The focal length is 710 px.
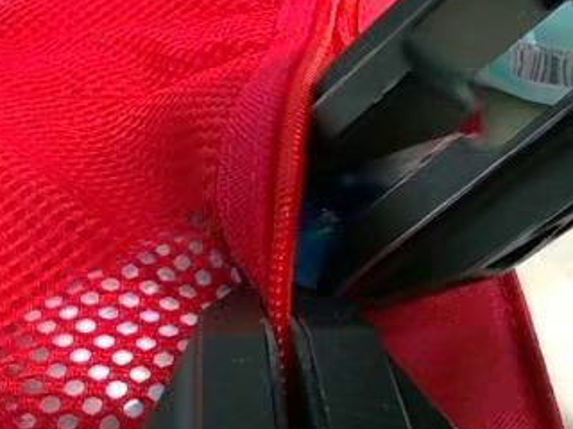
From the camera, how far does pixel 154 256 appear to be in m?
0.11

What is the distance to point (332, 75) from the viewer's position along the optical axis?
0.11 meters

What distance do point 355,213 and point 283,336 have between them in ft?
0.14

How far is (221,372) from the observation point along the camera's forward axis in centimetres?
6.7

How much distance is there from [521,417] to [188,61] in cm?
9.4

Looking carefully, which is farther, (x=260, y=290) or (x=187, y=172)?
(x=187, y=172)

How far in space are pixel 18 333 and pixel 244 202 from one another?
38mm

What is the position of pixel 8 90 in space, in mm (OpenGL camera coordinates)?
(-61, 27, -150)

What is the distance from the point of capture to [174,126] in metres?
0.13

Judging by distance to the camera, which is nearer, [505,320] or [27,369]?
[27,369]

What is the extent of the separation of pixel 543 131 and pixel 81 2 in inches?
4.94

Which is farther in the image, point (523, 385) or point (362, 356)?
point (523, 385)

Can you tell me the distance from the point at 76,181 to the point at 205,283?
0.116 feet

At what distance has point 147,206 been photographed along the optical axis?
11.7 centimetres

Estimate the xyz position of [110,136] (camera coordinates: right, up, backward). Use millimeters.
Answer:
(-34, 15, -133)

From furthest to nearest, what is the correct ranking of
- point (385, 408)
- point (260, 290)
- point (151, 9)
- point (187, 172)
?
1. point (151, 9)
2. point (187, 172)
3. point (260, 290)
4. point (385, 408)

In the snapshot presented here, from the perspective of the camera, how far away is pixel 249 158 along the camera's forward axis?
10.5cm

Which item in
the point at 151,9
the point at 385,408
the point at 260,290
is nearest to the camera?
the point at 385,408

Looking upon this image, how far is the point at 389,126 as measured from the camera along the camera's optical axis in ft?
0.38

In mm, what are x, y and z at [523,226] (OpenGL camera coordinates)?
(32, -2, -101)

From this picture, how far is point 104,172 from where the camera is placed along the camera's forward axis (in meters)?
0.12

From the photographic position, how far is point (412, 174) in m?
0.11

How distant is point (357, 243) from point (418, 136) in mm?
24
